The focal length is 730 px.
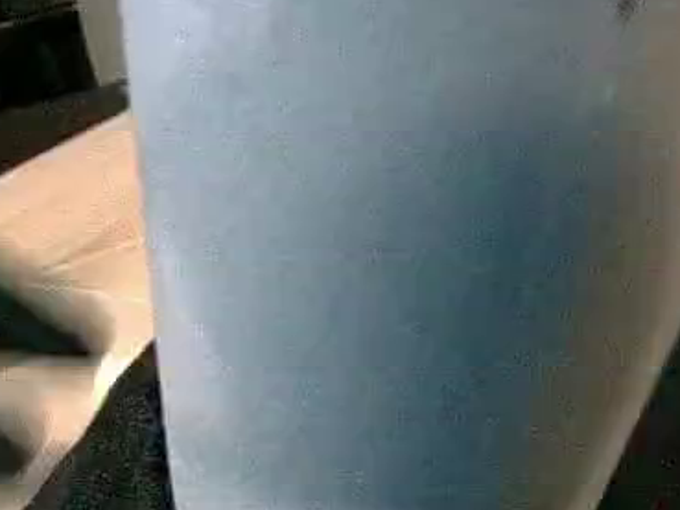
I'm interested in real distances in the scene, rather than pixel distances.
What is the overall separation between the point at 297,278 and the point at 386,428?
0.013m

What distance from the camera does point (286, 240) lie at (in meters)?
0.046

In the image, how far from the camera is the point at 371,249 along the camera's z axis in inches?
1.78

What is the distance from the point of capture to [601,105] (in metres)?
0.041

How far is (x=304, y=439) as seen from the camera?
0.054m

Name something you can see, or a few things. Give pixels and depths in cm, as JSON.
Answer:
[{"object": "tube", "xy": [406, 236], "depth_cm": 4.4}]

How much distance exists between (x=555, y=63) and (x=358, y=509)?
0.036 m

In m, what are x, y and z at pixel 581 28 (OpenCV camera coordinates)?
(0.012, -0.012, 0.039)

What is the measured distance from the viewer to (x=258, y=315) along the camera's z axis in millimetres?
50

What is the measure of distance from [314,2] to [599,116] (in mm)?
17

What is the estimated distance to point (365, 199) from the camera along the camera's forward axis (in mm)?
44

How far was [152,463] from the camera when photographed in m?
0.072

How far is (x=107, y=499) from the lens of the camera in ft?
0.219

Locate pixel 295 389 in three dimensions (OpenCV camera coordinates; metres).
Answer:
(-0.003, 0.010, 0.052)

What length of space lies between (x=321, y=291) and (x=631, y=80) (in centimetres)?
2.2
